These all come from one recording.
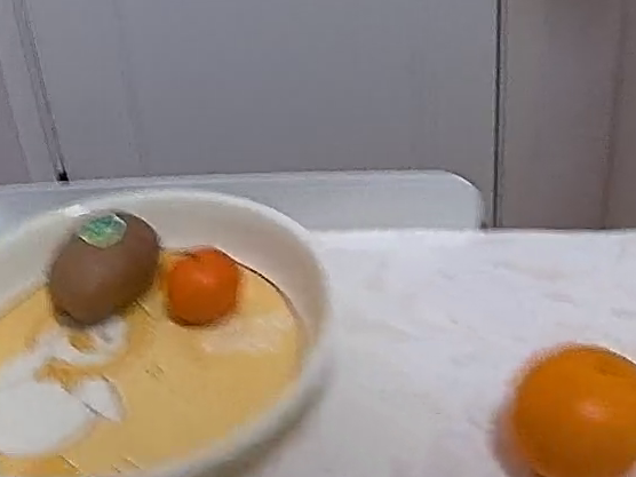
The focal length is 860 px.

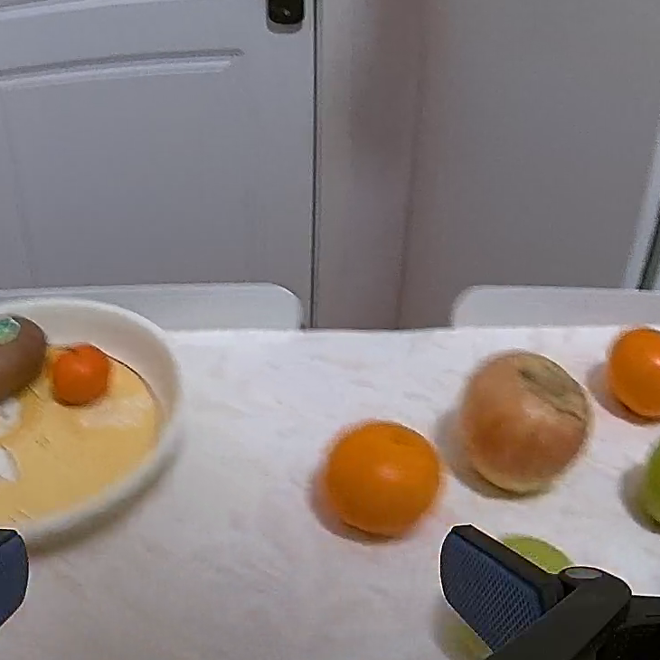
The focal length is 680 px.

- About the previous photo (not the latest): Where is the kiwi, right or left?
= left
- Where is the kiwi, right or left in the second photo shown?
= left
